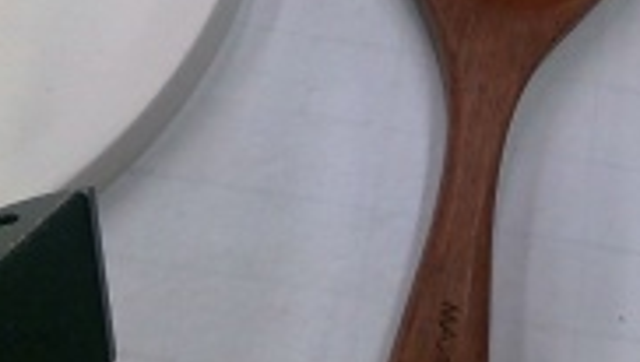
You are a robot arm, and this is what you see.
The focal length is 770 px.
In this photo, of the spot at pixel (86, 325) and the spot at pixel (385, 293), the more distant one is the spot at pixel (385, 293).
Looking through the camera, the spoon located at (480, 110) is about one hundred sixty millimetres away.
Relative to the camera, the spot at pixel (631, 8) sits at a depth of one hundred eighty millimetres.
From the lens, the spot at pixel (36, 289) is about eighty-two millimetres away.
